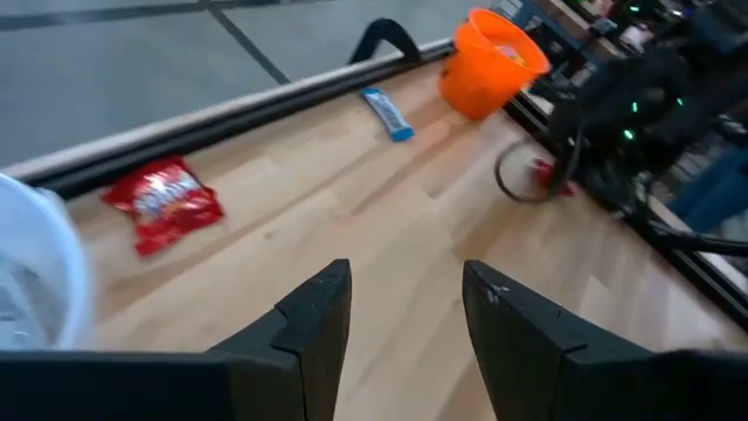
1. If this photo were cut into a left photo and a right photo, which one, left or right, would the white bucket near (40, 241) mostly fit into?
Left.
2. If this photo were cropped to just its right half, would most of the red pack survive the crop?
No.
